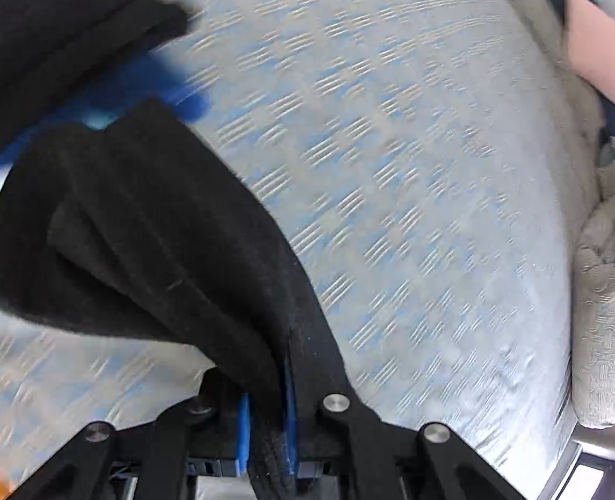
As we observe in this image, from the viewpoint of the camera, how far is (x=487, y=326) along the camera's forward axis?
42.1cm

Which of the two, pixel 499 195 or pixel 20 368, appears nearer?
pixel 20 368

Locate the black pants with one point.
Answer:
(151, 241)

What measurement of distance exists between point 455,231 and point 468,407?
0.839 ft

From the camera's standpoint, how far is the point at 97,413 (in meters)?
0.198

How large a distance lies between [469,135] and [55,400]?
0.565 meters

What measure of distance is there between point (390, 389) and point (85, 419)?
0.302 m

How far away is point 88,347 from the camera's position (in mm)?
201

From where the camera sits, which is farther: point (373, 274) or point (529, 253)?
point (529, 253)

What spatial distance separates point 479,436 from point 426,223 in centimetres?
36.3

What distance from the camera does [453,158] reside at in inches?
15.42

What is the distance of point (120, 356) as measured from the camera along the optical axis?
0.212 m

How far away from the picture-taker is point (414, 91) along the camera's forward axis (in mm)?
364

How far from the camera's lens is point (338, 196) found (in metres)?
0.306

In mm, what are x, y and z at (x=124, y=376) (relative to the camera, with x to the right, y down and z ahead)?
(-138, 98, 212)

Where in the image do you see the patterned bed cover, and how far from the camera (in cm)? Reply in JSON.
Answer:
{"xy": [387, 133], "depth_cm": 33.9}

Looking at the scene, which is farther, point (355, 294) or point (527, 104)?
point (527, 104)

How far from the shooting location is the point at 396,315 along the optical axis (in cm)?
33.7

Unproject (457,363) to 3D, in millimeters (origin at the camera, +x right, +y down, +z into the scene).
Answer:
(203, 146, 387)
